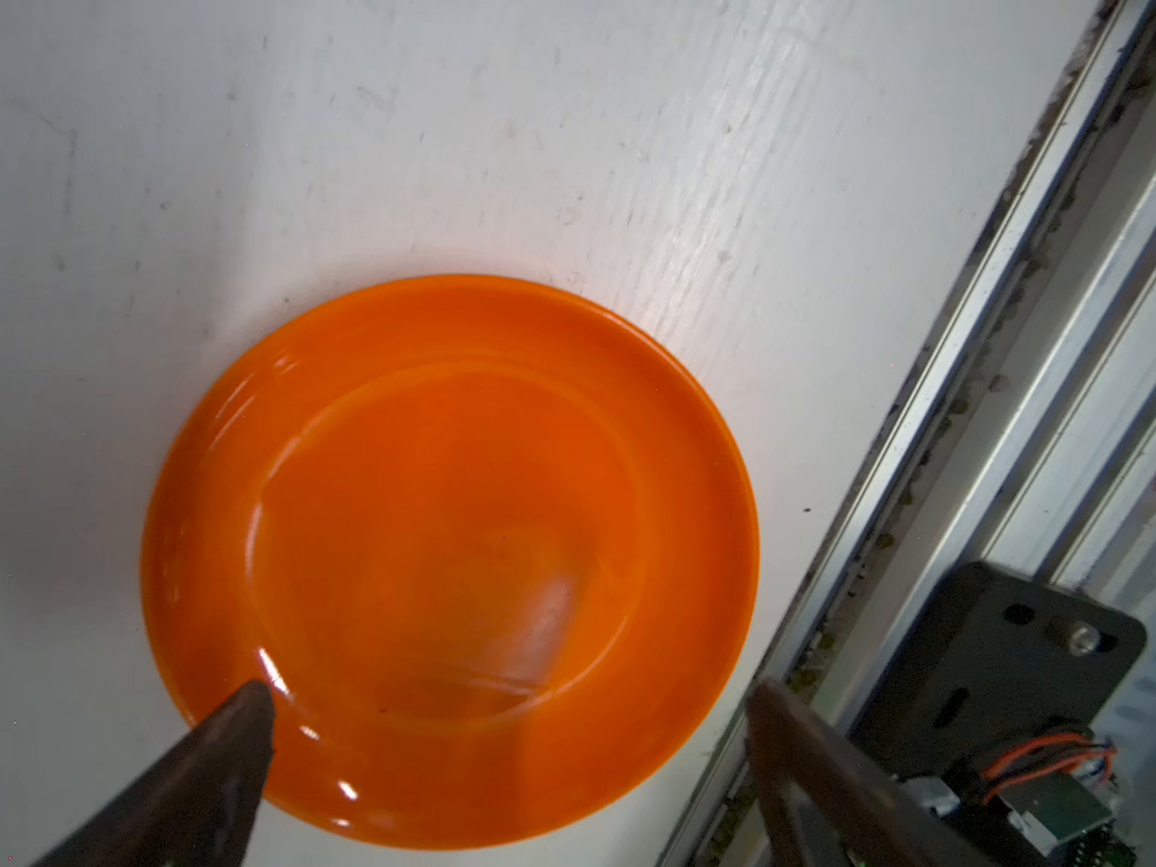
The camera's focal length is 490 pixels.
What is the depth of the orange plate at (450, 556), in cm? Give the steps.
Real span ≈ 15.1 cm
Opposite edges: (242, 355), (661, 766)
Span in pixels = √((661 - 242)² + (766 - 355)²) = 587 px
Distance = focal length × real span / span in pixels = 490 × 15.1 / 587 = 12.6 cm
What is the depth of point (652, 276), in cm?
12.2
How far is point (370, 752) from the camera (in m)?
0.141
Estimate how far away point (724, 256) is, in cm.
12.2
